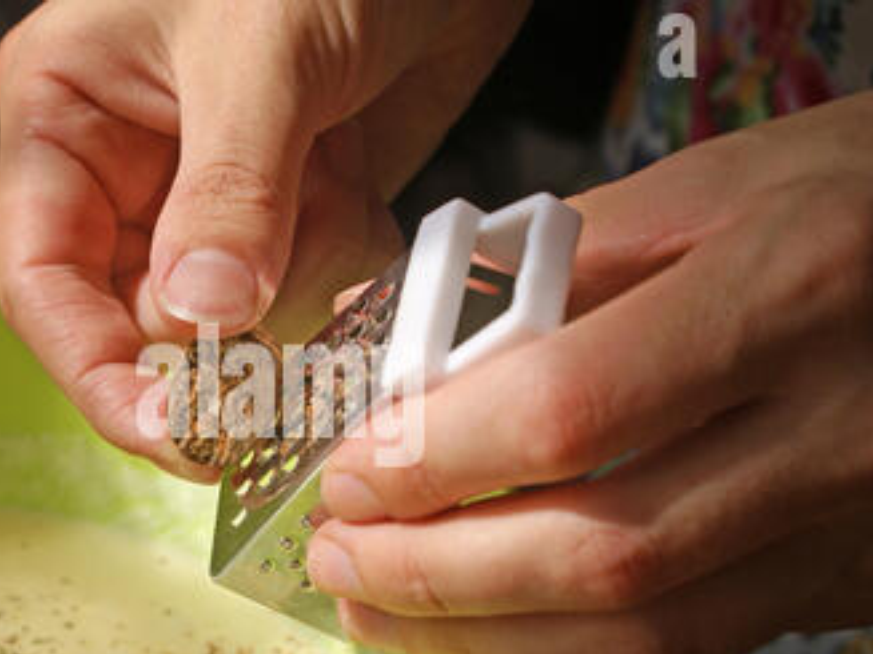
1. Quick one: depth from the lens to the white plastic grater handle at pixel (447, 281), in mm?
304mm
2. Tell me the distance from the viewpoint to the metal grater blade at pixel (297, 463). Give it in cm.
33cm
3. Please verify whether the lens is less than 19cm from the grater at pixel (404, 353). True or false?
False
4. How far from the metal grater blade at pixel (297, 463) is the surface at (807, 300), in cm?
9cm
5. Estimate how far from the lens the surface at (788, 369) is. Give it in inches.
12in
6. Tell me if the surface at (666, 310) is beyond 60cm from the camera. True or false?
False
